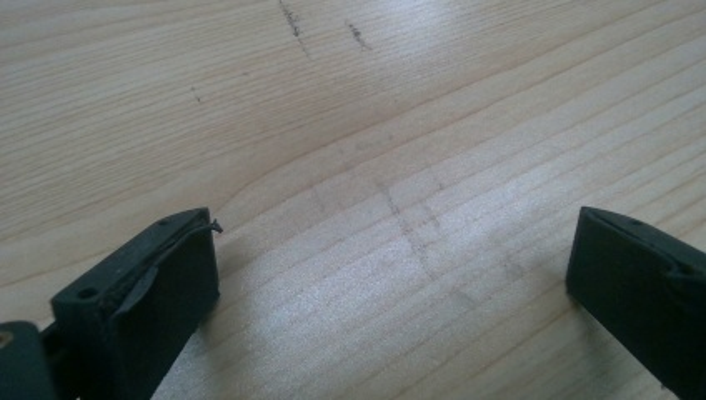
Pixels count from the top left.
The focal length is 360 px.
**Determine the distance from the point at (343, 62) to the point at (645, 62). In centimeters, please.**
11.2

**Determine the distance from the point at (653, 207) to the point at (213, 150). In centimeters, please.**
13.7

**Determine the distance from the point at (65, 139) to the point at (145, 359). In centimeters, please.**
9.6

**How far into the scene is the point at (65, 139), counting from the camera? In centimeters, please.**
12.1

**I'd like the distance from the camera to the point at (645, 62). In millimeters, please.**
133

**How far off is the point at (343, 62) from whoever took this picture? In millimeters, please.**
133

